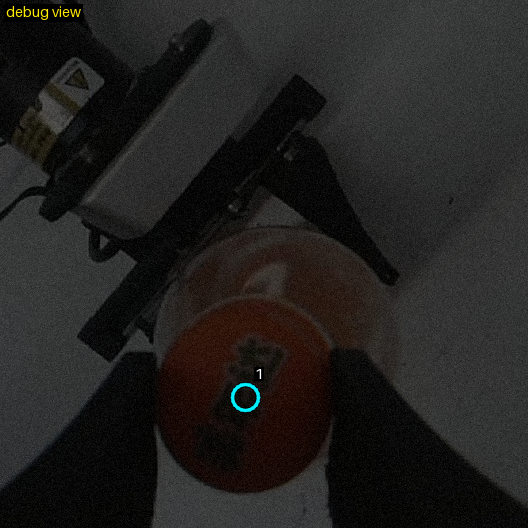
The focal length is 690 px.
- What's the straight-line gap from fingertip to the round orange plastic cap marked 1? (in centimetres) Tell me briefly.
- My estimate: 2cm.
